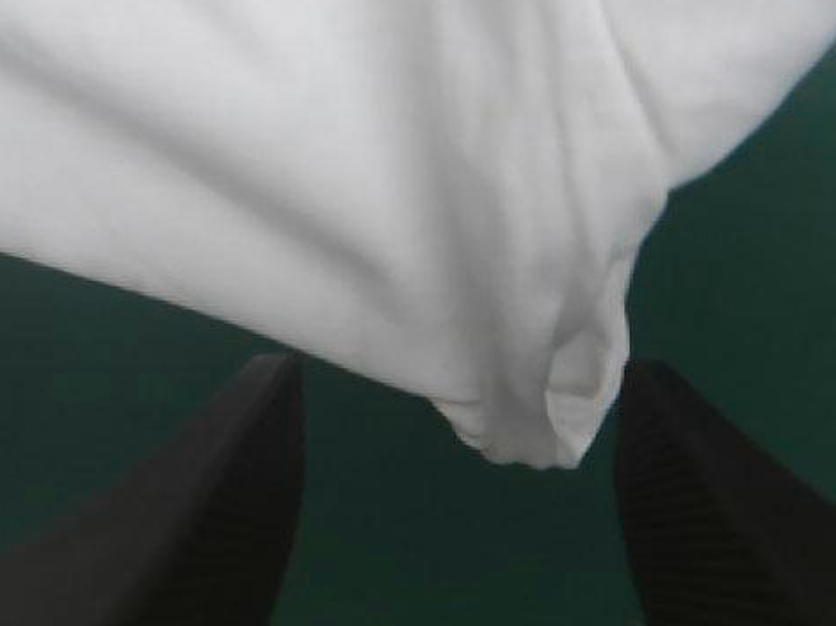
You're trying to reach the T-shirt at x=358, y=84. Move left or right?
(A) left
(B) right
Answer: A
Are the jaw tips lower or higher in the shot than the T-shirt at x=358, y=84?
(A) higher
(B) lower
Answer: B
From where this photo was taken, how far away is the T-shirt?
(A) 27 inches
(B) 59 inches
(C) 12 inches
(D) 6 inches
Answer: D
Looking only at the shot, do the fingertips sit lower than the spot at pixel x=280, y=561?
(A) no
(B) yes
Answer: A
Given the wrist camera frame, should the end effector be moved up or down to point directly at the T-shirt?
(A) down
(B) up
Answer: B
